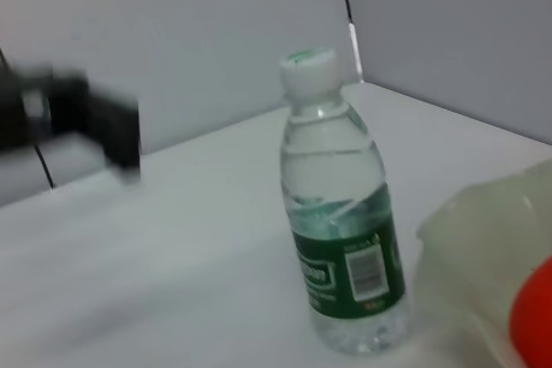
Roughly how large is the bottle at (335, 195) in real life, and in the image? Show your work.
Actual size ≈ 18.1 cm
Opposite edges: (307, 50), (367, 352)
Size in the image = √((367 − 307)² + (352 − 50)²) = 308 px
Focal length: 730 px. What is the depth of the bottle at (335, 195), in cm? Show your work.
Depth = focal length × actual size ÷ size in the image = 730 × 18.1 ÷ 308 = 42.9 cm
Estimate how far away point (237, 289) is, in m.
0.54
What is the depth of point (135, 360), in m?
0.49
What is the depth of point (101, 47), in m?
0.80
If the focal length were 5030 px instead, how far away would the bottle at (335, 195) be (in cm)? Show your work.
Depth = focal length × actual size ÷ size in the image = 5030 × 18.1 ÷ 308 = 295.6 cm
